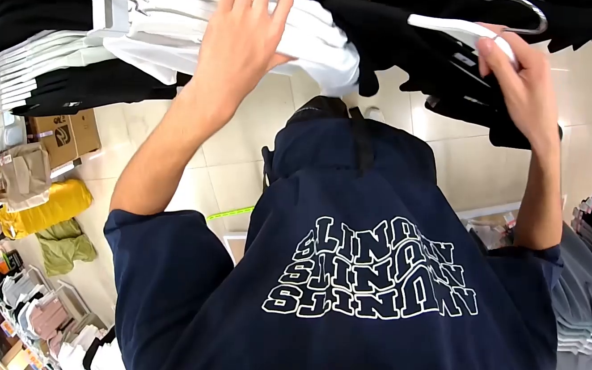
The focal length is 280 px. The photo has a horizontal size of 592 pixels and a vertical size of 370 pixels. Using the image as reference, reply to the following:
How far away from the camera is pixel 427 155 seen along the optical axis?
0.520 m

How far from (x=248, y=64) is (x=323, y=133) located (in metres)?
0.250

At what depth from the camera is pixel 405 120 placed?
51.48 inches

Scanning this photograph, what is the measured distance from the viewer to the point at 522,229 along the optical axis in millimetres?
293

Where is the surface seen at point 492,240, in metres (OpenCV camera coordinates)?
(1.263, 0.390, 1.430)

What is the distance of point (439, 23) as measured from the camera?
210mm

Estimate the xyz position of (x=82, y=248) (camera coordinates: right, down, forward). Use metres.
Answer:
(-2.433, 0.798, 2.399)

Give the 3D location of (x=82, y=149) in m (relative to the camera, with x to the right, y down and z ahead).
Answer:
(-1.616, -0.223, 1.606)

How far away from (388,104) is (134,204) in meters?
1.287

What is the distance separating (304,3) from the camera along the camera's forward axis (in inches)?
11.48

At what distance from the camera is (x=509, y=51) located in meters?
0.173

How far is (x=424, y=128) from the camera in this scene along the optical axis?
51.74 inches

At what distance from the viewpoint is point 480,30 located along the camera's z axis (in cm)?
17.6

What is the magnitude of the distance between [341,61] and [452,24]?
0.530 ft

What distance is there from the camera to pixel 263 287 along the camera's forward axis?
25.0cm
